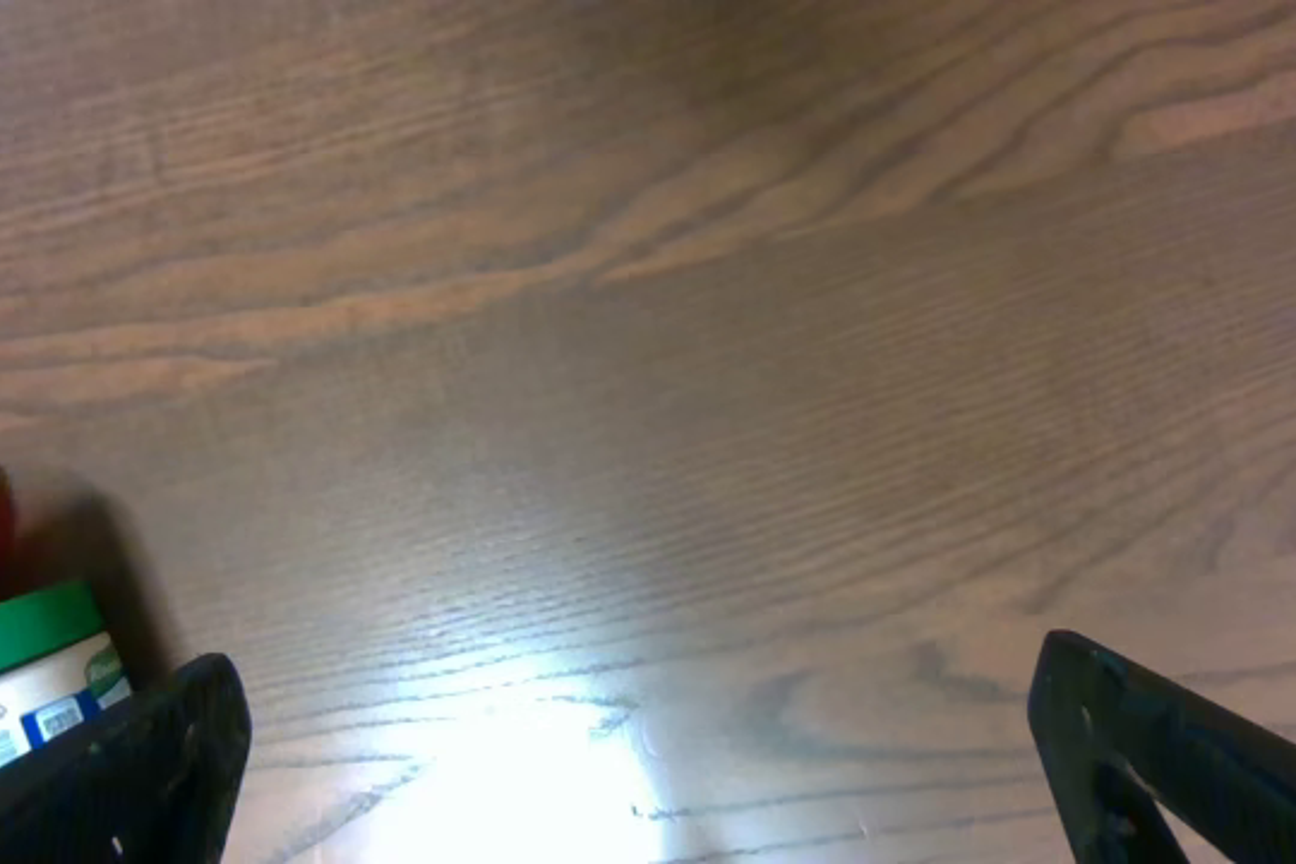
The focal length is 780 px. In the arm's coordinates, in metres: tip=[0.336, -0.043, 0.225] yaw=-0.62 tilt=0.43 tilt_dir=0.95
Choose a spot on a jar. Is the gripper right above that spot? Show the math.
Jar: at (1, 675)
Spot straight below the gripper: (625, 514)
Gap right in the image ~ -0.220 m
Gap up in the image ~ -0.053 m
Image right, in the arm's axes = (cos(yaw), sin(yaw)) = (cos(-0.62), sin(-0.62)) = (0.814, -0.581)
Image up, in the arm's axes = (-sin(yaw), cos(yaw)) = (0.581, 0.814)
Move = gap right * image right + gap up * image up = -0.220 * (0.814, -0.581) + (-0.053) * (0.581, 0.814) = (-0.210, 0.085) m
New position = tip + move = (0.336, -0.043) + (-0.210, 0.085) = (0.126, 0.042) m
Length of the move = sqrt((-0.210)**2 + 0.085**2) = 0.227 m
Lined up (within 0.02 m)? 0.227 >= 0.02, so no
